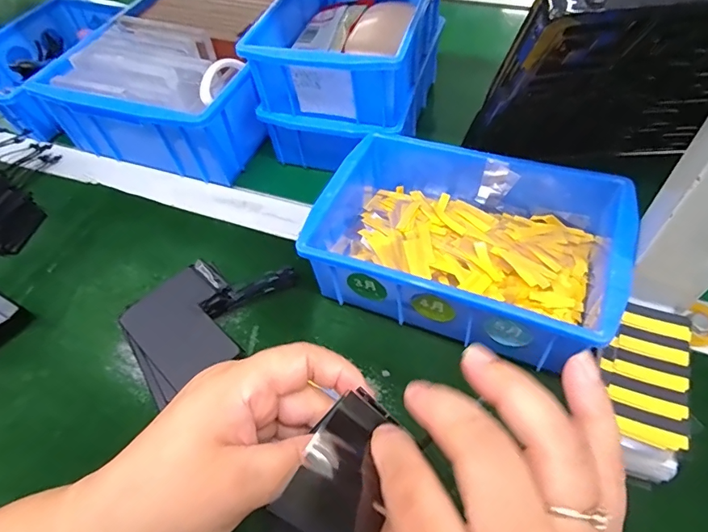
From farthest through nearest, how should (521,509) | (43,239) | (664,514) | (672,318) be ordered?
(43,239)
(672,318)
(664,514)
(521,509)

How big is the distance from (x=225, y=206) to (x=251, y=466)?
0.941 ft

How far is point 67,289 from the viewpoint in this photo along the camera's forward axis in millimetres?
378

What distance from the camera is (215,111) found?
14.60 inches

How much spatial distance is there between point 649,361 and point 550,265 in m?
0.086

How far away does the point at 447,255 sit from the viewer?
1.091 feet

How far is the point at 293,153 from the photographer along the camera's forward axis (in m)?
0.437

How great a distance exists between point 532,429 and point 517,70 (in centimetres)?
18.3

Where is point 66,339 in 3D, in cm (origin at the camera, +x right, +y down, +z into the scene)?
(-21.9, 5.5, 34.7)

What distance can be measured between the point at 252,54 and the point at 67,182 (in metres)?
0.250

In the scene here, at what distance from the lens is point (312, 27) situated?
434 millimetres

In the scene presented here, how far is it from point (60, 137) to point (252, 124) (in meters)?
0.249

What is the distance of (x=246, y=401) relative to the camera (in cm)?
18.6

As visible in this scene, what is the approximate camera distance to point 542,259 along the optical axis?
1.054ft

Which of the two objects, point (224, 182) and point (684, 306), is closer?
point (684, 306)

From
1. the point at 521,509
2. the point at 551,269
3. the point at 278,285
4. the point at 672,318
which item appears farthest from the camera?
the point at 278,285

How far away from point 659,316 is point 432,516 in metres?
0.215

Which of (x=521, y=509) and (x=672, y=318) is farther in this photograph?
(x=672, y=318)

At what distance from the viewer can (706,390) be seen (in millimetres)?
282

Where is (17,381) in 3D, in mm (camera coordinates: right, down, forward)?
(-242, 83, 328)

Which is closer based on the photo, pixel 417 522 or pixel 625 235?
pixel 417 522

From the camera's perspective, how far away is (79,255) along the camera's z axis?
0.400 meters

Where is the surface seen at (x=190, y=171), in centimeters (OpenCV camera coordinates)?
(-15.8, -9.2, 44.2)
